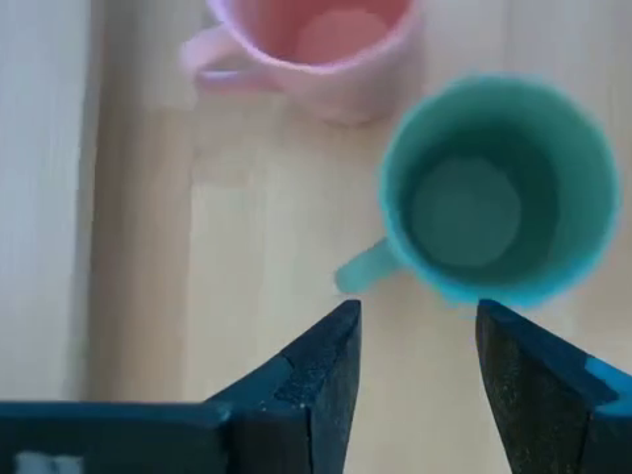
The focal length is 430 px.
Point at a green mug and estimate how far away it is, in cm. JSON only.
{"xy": [499, 191], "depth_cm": 24.7}
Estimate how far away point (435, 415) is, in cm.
24.9
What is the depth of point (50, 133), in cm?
22.1
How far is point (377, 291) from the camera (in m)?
0.253
